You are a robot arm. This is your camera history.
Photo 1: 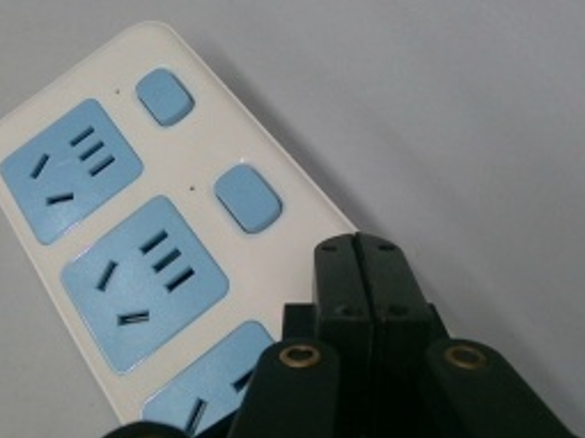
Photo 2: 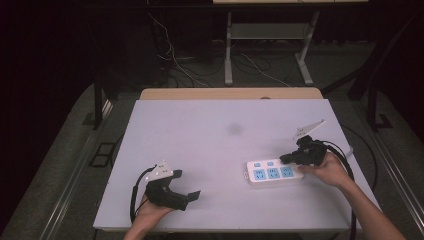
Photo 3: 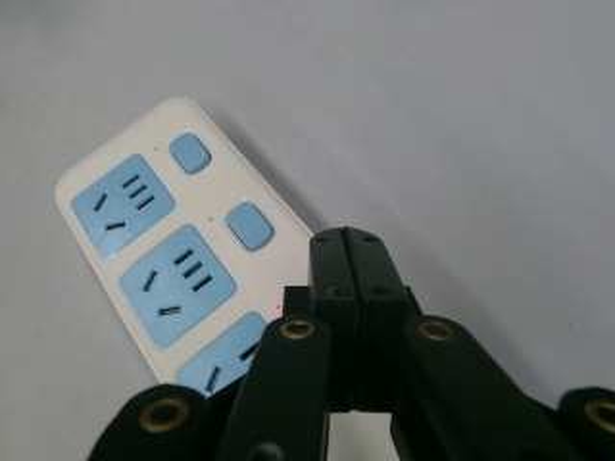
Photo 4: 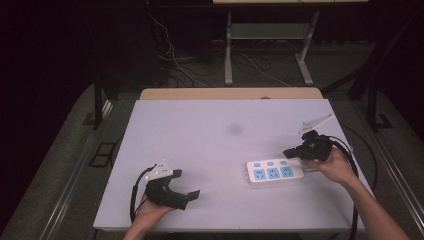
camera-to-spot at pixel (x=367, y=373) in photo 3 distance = 7.9 centimetres
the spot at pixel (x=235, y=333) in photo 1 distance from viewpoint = 11.1 centimetres
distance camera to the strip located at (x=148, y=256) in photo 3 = 14.9 centimetres
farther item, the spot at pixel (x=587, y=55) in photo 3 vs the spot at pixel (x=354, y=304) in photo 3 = The spot at pixel (x=587, y=55) in photo 3
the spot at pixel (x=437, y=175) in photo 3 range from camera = 17.6 centimetres
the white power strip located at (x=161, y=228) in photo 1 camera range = 12.5 centimetres
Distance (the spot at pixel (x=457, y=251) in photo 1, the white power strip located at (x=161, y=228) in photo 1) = 8.0 centimetres
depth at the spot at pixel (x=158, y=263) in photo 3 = 14.7 centimetres
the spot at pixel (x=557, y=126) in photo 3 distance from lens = 17.6 centimetres
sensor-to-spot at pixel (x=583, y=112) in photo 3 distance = 17.7 centimetres
